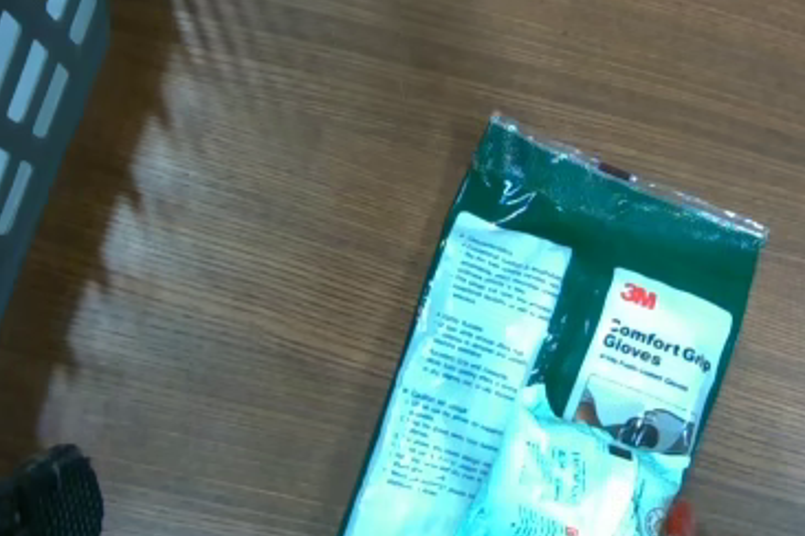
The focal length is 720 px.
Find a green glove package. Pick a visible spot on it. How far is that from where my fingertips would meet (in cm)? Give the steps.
Where the fingertips would meet: at (466, 484), depth ≈ 9.5 cm
Green glove package: at (586, 293), depth ≈ 30.1 cm
Ahead = object depth − fingertip depth = 30.1 − 9.5 = 20.6 cm
Right of the fingertips ≈ 4.8 cm
Down from the fingertips ≈ -0.8 cm
Total distance = √(ahead² + right² + down²) = √(20.6² + 4.8² + (-0.8)²) = 21.2 cm
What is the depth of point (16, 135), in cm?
23.1
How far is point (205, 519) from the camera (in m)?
0.29
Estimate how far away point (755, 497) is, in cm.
31.6
